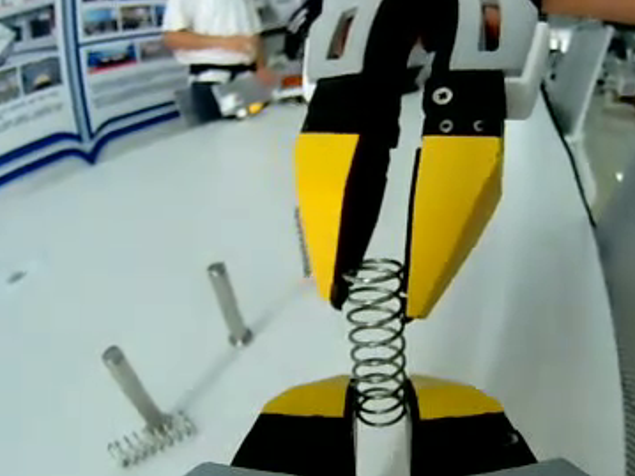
**What distance is there between the spot at pixel x=338, y=395 and the spot at pixel x=80, y=2? [centimetres] Number only.**
249.9

**Judging from the image, how far is the spot at pixel x=423, y=161 from the spot at pixel x=536, y=4? [centimetres] Number only.**
7.5

**distance camera the spot at pixel x=536, y=4
[centimetres] Number only.**
9.1

**The spot at pixel x=80, y=2 closer than 90 cm to the lens?**
no

**how far is it the spot at pixel x=446, y=85 to the spot at pixel x=535, y=45
[centimetres] Number only.**
3.1

